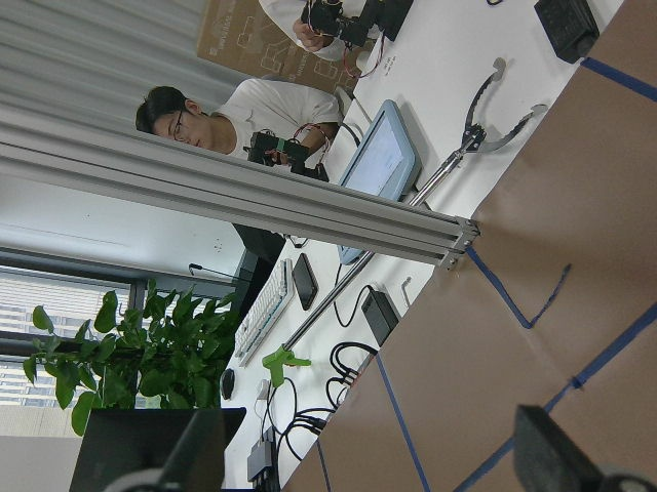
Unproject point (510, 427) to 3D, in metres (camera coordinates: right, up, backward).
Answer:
(0.188, -0.190, -0.497)

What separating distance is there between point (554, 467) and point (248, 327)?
144.7 centimetres

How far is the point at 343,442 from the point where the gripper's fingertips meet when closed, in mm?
686

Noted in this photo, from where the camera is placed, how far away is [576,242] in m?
0.469

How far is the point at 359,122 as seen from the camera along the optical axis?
1.133m

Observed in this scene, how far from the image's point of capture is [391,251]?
572mm

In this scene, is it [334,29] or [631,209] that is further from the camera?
[334,29]

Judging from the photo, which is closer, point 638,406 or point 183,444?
point 183,444

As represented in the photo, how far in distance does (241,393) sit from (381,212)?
1.186 meters

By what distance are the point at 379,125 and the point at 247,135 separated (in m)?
0.688

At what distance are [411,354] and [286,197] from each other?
0.312 metres

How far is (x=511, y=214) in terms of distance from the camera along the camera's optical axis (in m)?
0.549

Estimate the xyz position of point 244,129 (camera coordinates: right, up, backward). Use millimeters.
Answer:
(-277, 376, -1541)

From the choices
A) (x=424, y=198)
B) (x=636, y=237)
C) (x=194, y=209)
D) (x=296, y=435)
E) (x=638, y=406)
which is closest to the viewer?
(x=638, y=406)

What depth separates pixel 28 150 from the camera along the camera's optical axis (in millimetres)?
402

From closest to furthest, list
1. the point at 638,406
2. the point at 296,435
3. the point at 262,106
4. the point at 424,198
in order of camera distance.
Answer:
the point at 638,406
the point at 424,198
the point at 296,435
the point at 262,106

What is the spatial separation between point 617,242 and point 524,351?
0.145 meters

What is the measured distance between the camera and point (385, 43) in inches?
42.87

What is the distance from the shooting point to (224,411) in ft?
3.415

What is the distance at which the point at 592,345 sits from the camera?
0.434 metres

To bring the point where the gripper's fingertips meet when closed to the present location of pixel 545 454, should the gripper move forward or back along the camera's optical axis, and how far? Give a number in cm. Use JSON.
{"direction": "back", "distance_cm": 3.7}

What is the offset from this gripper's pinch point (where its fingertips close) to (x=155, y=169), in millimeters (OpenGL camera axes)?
(-173, 128, -279)

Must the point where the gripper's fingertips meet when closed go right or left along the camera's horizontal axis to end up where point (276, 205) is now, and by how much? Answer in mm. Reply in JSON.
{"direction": "left", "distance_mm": 67}

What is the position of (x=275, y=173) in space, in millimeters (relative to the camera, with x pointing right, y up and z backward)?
(-56, 74, -487)

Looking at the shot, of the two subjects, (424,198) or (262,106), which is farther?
(262,106)

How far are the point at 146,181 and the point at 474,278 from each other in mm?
387

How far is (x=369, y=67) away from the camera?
1142mm
